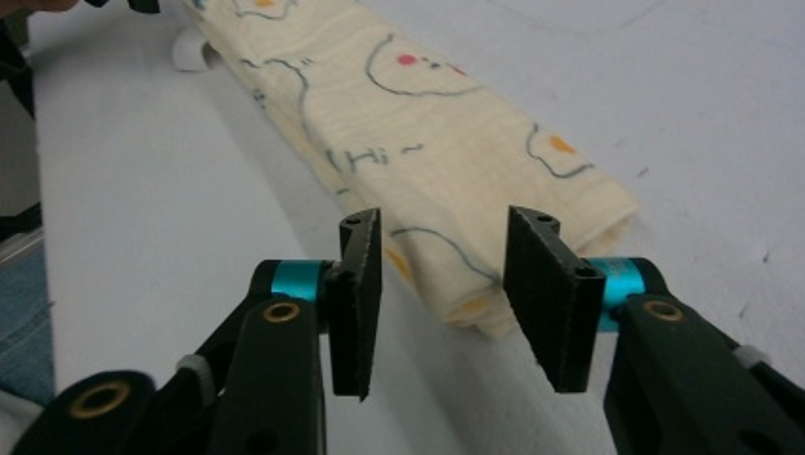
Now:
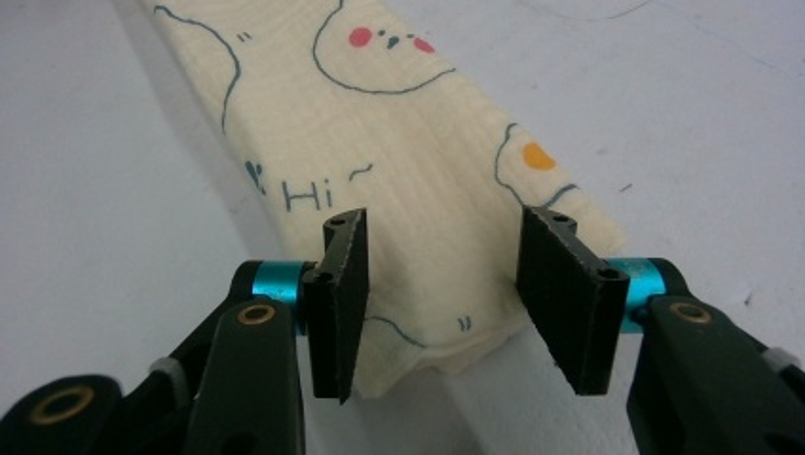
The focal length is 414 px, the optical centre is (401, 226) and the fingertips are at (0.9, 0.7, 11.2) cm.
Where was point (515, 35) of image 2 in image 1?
[535, 54]
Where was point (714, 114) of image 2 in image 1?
[724, 97]
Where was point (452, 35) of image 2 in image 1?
[481, 63]
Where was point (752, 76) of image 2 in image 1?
[760, 58]
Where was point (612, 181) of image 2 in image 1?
[630, 167]
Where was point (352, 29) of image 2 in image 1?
[399, 54]
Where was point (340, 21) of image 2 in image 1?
[389, 49]
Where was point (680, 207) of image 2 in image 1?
[695, 183]
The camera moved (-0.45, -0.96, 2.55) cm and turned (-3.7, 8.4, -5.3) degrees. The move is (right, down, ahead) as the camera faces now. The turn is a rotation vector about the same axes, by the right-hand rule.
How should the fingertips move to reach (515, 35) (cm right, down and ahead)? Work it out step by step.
Same point in image 1: (535, 54)
Lens distortion: small
Without the rotation = (535, 54) rotated by (3.7, -8.4, 5.3) degrees = (489, 40)
Parallax in x = 489 - 515 = -26 px
Pixels from centre = 489 - 401 = 88 px
Depth = (focal length × move right - pixels from centre × move ahead) / parallax = (414 × (-0.45) - 88 × 2.55) / (-26) = (-186.3 - 224.4) / (-26) = -410.7 / (-26) = 15.8 cm
Right of the camera = (x - centre x) × depth / focal length = (515 - 401) × 15.8 / 414 = 4.4 cm
Down from the camera = (y - centre y) × depth / focal length = (35 - 226) × 15.8 / 414 = -7.3 cm
Offset = (right, down, depth) - fingertips = (4.4, -7.3, 15.8) - (0.9, 0.7, 11.2) = (3.5, -8.0, 4.6) cm
Between the fingers? no
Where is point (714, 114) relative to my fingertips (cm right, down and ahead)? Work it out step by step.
Same point in image 1: (724, 97)
Lens distortion: small
Without the rotation = (724, 97) rotated by (3.7, -8.4, 5.3) degrees = (651, 107)
Parallax in x = 651 - 714 = -63 px
Pixels from centre = 651 - 401 = 250 px
Depth = (focal length × move right - pixels from centre × move ahead) / parallax = (414 × (-0.45) - 250 × 2.55) / (-63) = (-186.3 - 637.5) / (-63) = -823.8 / (-63) = 13.1 cm
Right of the camera = (x - centre x) × depth / focal length = (714 - 401) × 13.1 / 414 = 9.9 cm
Down from the camera = (y - centre y) × depth / focal length = (114 - 226) × 13.1 / 414 = -3.5 cm
Offset = (right, down, depth) - fingertips = (9.9, -3.5, 13.1) - (0.9, 0.7, 11.2) = (9.0, -4.2, 1.9) cm
Between the fingers? no
